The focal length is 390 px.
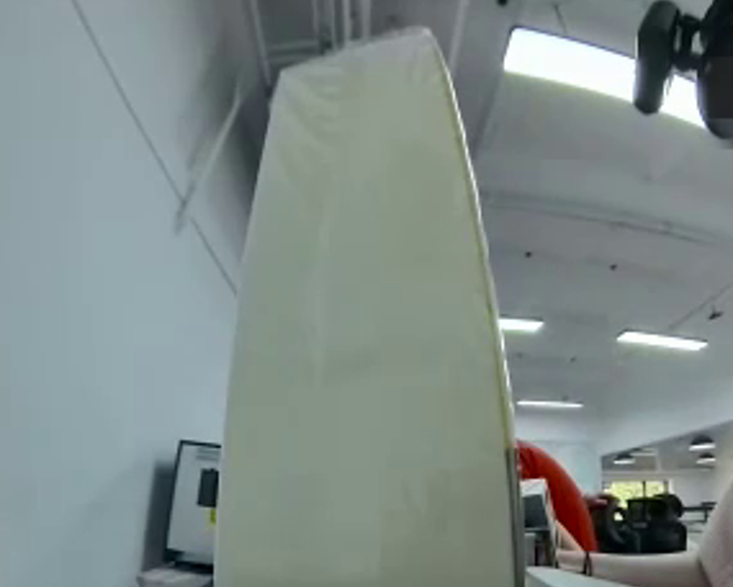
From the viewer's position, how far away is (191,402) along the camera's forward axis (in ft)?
5.00

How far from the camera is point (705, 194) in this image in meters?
2.44

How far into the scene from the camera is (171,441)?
1.34 meters

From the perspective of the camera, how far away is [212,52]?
62.28 inches

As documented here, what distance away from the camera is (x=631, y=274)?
11.653ft

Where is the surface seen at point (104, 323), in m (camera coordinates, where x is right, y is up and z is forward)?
(-0.759, -0.057, 1.013)

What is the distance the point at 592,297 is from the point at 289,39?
12.545 feet

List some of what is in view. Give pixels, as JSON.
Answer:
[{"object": "cream slab", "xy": [371, 580]}]

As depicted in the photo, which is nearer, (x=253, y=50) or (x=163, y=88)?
(x=163, y=88)

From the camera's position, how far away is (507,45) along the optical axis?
1447 millimetres

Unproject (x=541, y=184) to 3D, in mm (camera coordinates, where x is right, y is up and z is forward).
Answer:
(1282, 851, 2781)

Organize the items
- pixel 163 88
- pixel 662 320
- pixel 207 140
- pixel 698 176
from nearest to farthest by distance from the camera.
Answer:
pixel 163 88, pixel 207 140, pixel 698 176, pixel 662 320

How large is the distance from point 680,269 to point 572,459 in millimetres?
3113

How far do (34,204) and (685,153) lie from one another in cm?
334.6

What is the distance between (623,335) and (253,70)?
382.9 centimetres

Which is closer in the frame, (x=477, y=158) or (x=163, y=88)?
(x=163, y=88)

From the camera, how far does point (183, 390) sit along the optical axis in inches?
57.92

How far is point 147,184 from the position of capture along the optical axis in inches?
48.02
